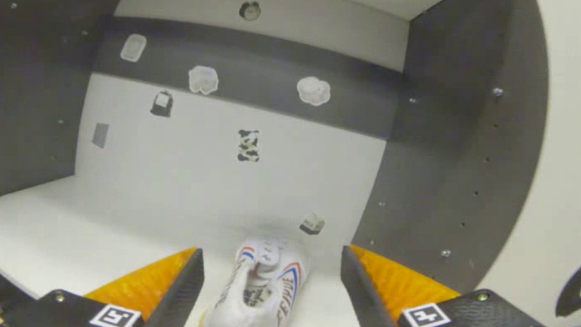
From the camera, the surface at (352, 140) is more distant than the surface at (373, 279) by 28 cm.
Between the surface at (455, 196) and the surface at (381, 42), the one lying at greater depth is the surface at (381, 42).
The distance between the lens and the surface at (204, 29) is 35 cm.
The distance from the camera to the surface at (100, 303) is 7 cm.
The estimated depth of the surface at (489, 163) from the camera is 17 cm.
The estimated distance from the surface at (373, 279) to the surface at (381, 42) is 39 cm.
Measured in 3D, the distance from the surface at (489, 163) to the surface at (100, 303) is 26 cm.
